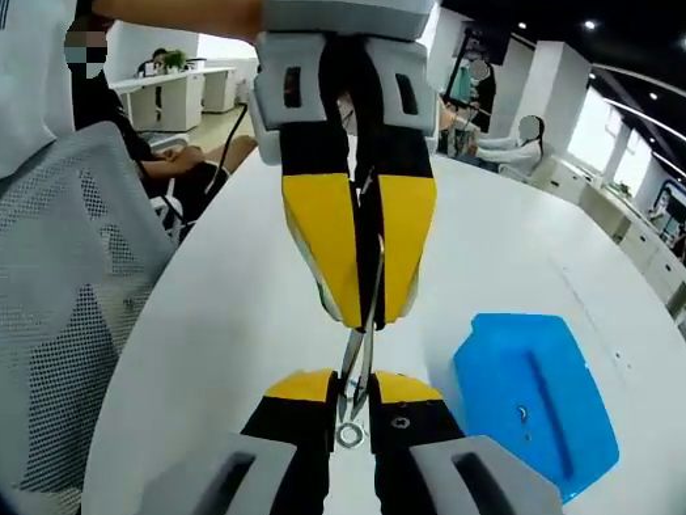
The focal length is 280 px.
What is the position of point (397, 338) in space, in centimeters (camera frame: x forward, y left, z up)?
(23.3, -4.7, -7.2)

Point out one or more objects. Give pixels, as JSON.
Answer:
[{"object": "tweezers", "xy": [356, 351]}]

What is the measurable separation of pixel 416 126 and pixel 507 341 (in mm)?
221

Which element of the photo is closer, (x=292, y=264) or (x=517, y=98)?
(x=292, y=264)

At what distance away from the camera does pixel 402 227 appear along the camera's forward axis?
0.085 meters

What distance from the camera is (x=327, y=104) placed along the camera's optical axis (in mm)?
90

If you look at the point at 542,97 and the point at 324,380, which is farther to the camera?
the point at 542,97

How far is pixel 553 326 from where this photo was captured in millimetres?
211

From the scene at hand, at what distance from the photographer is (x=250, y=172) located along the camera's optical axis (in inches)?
16.83

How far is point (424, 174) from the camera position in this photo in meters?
0.089

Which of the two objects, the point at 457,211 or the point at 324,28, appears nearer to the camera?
the point at 324,28

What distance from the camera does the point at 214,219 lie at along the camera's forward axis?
31.3 cm

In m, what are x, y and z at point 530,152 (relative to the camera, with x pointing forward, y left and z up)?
(1.689, -1.466, 0.813)

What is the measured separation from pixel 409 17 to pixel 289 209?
10.7 centimetres

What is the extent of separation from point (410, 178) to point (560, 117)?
4666 millimetres

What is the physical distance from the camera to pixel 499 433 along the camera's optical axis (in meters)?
0.136

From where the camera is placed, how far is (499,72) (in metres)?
3.174

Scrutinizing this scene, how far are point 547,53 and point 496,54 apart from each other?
291.6 cm
